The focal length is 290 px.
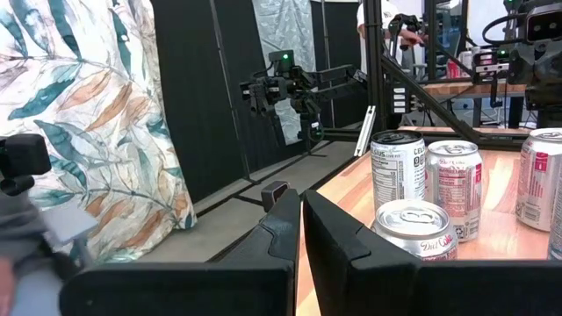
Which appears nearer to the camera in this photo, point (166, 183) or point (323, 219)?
point (323, 219)

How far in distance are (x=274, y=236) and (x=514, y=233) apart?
0.400 metres

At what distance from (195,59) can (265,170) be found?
1113 millimetres

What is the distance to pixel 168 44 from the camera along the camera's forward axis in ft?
6.080

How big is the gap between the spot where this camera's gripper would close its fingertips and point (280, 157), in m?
2.623

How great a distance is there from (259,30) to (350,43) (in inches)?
56.08

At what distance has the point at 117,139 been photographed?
1.431 meters

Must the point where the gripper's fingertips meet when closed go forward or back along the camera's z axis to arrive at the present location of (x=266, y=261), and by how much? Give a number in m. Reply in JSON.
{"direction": "back", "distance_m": 0.052}

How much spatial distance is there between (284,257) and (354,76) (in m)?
0.711

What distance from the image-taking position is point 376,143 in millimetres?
315

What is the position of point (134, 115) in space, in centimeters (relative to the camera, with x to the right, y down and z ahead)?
(-76.8, -20.9, 151.1)

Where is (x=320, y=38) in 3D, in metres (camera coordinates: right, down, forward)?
(0.437, -1.244, 3.039)

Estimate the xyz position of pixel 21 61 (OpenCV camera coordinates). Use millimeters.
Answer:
(-1062, -382, 1164)

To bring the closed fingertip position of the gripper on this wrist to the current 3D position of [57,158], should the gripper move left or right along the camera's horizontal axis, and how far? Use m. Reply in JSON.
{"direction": "left", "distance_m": 0.992}

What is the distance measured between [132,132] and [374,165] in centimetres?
148.8

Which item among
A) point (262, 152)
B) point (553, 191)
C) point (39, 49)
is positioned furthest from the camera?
point (262, 152)

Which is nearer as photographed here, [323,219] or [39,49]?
[323,219]

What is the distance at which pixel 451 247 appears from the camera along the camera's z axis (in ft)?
0.688

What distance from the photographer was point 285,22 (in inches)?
105.53

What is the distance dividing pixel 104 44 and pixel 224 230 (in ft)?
3.907

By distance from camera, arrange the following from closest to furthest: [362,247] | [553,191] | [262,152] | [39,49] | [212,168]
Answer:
[362,247] < [553,191] < [39,49] < [212,168] < [262,152]

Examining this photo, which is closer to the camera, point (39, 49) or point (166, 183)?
point (39, 49)

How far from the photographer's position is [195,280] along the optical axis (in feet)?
0.115

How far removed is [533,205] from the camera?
35.0cm

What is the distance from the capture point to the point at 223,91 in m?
2.206

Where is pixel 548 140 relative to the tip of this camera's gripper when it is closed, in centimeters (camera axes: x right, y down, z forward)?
(30.1, -3.5, 21.7)

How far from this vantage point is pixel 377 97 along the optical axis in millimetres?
715
